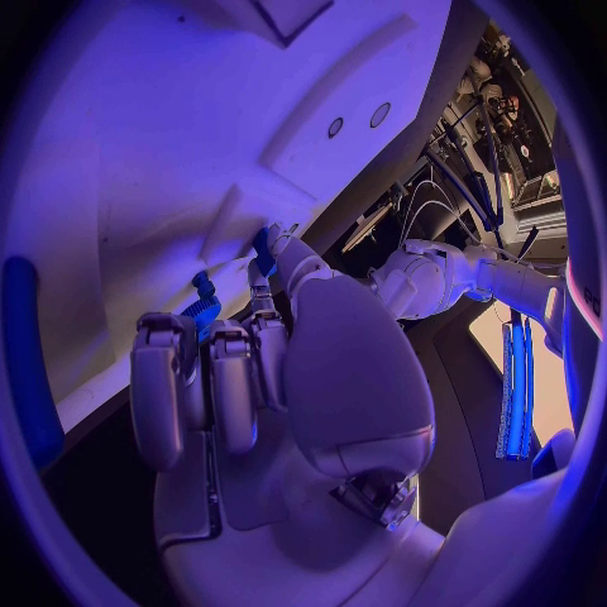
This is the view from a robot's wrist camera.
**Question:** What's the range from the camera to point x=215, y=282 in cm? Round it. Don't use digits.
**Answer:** Sixteen centimetres.

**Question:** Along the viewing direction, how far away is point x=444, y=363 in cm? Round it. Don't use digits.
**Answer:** One hundred sixty-three centimetres.

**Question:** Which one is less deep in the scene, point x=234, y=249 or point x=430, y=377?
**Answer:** Point x=234, y=249.

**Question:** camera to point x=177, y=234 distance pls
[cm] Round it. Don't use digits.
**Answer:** Seven centimetres.

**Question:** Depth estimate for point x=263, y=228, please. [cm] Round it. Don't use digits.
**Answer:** Thirteen centimetres.

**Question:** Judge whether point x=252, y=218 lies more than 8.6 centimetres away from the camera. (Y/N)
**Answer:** Y.

